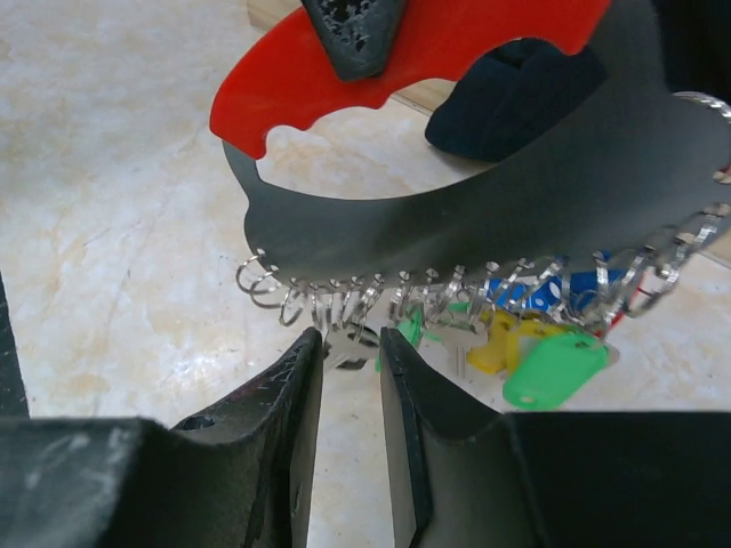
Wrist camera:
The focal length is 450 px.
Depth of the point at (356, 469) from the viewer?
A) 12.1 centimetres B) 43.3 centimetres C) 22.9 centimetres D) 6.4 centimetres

C)

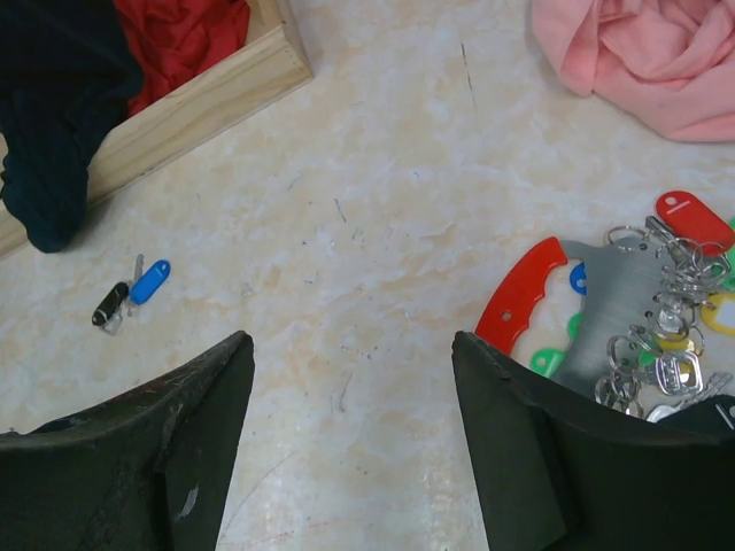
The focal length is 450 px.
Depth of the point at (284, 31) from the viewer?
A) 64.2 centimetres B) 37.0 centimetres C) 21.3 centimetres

B)

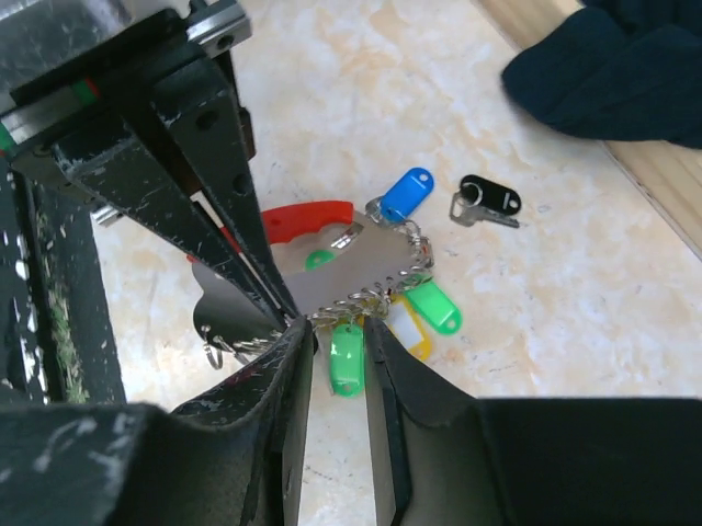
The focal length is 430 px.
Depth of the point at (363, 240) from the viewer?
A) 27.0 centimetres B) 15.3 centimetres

A)

